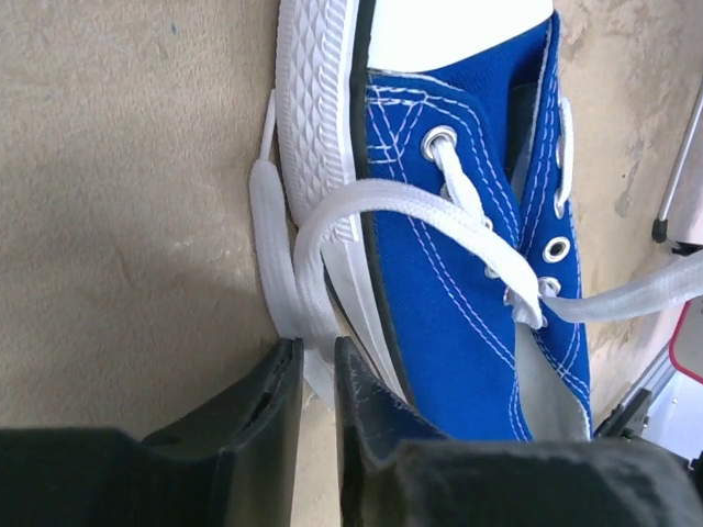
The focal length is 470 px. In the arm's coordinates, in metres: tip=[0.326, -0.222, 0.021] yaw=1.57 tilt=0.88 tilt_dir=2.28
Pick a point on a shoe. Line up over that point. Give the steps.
Shoe: at (452, 276)
Where the gripper would land: (317, 347)
Offset right in the picture ≈ 0.032 m
Offset up in the picture ≈ 0.023 m
Picture right, in the arm's axes = (cos(yaw), sin(yaw)) = (cos(1.57), sin(1.57)) = (0.001, 1.000)
Picture up, in the arm's axes = (-sin(yaw), cos(yaw)) = (-1.000, 0.001)
Move = offset right * picture right + offset up * picture up = 0.032 * (0.001, 1.000) + 0.023 * (-1.000, 0.001) = (-0.023, 0.032) m
New position = tip + move = (0.326, -0.222) + (-0.023, 0.032) = (0.303, -0.190) m
Distance to move = sqrt((-0.023)^2 + 0.032^2) = 0.039 m
Lined up to begin with (within 0.02 m)? 0.039 >= 0.02, so no
